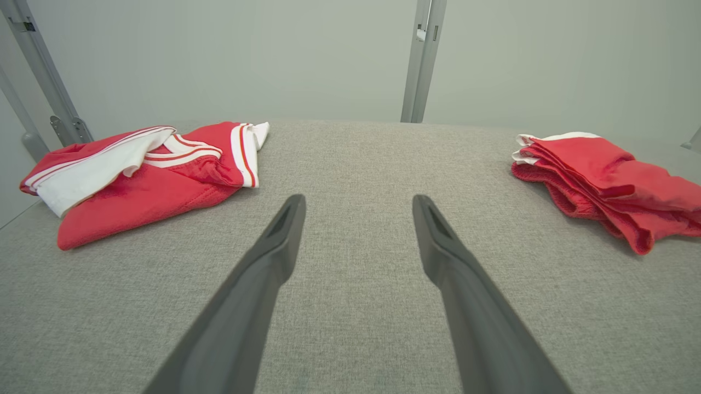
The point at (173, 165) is 2.4 centimetres above the table.
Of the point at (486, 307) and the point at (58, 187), the point at (486, 307) is higher.
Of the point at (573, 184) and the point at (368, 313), the point at (368, 313) is lower.
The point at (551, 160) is 3.4 centimetres above the table.
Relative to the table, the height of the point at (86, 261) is 0.0 centimetres.
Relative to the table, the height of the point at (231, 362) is 12.5 centimetres.
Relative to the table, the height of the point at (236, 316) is 12.7 centimetres.
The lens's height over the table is 19.1 centimetres.
